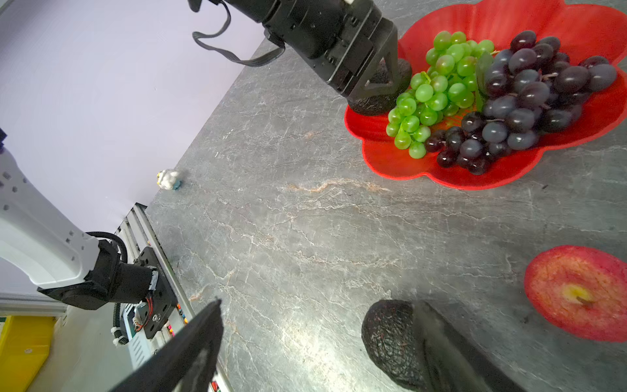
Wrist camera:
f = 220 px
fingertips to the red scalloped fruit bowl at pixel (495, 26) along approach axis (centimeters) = 25.9
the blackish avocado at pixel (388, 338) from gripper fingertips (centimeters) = 11.2
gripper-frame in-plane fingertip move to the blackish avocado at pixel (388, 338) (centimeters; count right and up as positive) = [5.8, -8.7]
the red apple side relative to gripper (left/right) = right
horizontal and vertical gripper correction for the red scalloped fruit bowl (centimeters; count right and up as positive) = [22.2, 13.3]
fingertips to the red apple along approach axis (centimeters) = 3.8
